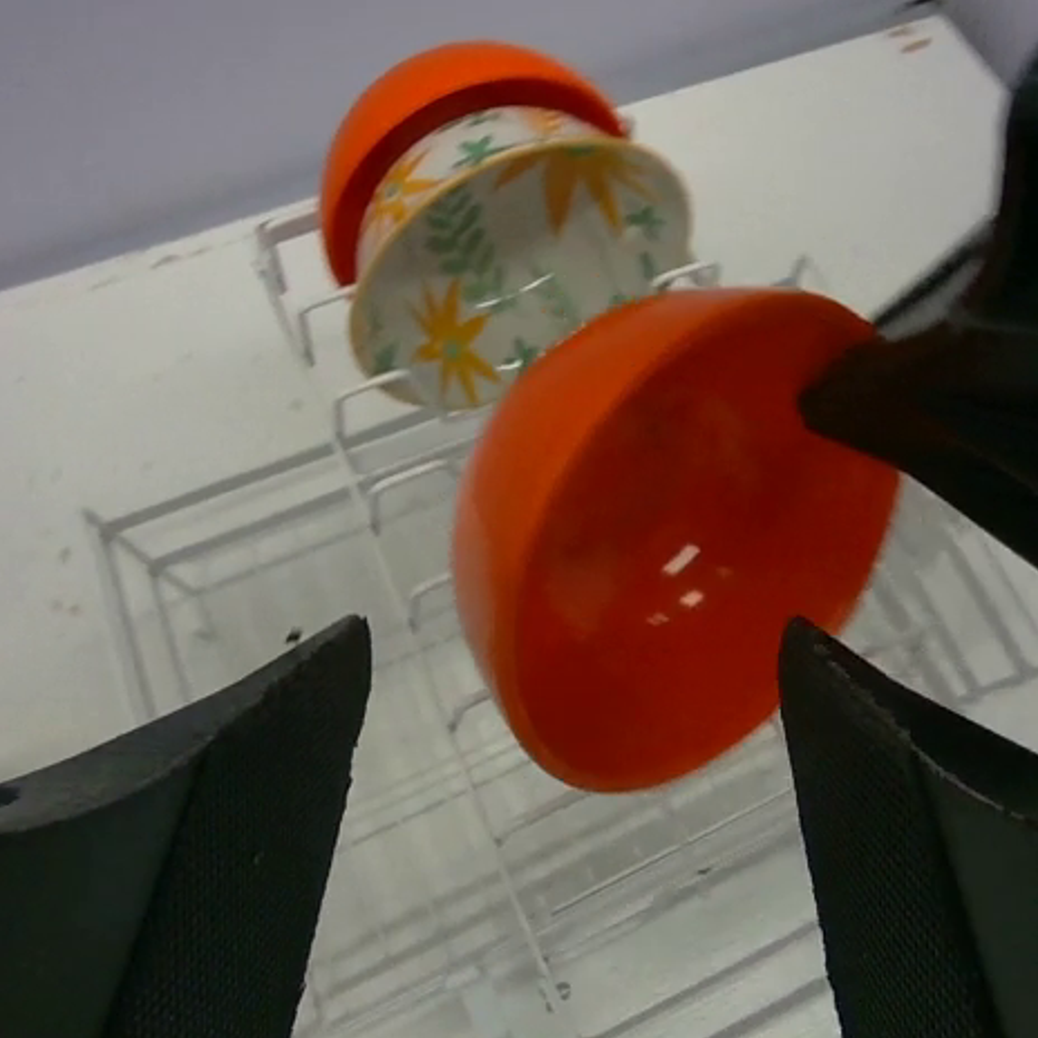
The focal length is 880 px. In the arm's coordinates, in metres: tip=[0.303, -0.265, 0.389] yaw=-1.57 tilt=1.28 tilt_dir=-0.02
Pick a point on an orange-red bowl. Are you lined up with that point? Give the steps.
Orange-red bowl: pixel (652, 511)
Spot straight below the gripper: (556, 728)
Offset right in the picture ≈ 0.023 m
Offset up in the picture ≈ 0.058 m
Picture right, in the arm's axes = (cos(yaw), sin(yaw)) = (cos(-1.57), sin(-1.57)) = (0.001, -1.000)
Picture up, in the arm's axes = (-sin(yaw), cos(yaw)) = (1.000, 0.001)
Move = offset right × picture right + offset up × picture up = 0.023 × (0.001, -1.000) + 0.058 × (1.000, 0.001) = (0.058, -0.023) m
Goal = tip + move = (0.303, -0.265) + (0.058, -0.023) = (0.361, -0.288) m
Length of the move = √(0.058² + (-0.023)²) = 0.062 m
Lined up (within 0.02 m)? 0.062 ≥ 0.02, so no
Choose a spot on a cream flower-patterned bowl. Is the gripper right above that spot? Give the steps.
Cream flower-patterned bowl: pixel (526, 220)
Spot straight below the gripper: (556, 728)
Offset right in the picture ≈ -0.013 m
Offset up in the picture ≈ 0.192 m
Picture right, in the arm's axes = (cos(yaw), sin(yaw)) = (cos(-1.57), sin(-1.57)) = (0.001, -1.000)
Picture up, in the arm's axes = (-sin(yaw), cos(yaw)) = (1.000, 0.001)
Move = offset right × picture right + offset up × picture up = -0.013 × (0.001, -1.000) + 0.192 × (1.000, 0.001) = (0.192, 0.013) m
Goal = tip + move = (0.303, -0.265) + (0.192, 0.013) = (0.495, -0.252) m
Length of the move = √(0.192² + 0.013²) = 0.192 m
Lined up (within 0.02 m)? 0.192 ≥ 0.02, so no
